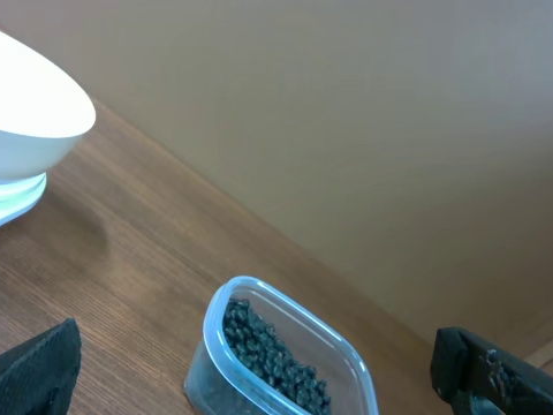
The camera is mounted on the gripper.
### So how far away from us is the surface at 86,168 in this picture?
0.432 metres

### When you look at this photo, can you tell me which of the two, the surface at 77,36 or the surface at 13,170, is positioned farther away from the camera that took it?
the surface at 77,36

### How much distance separates the camera from the surface at 69,58?
0.581 metres

### Tell me how far into the scene the surface at 320,108 sits, measured from the camera.
0.574 metres

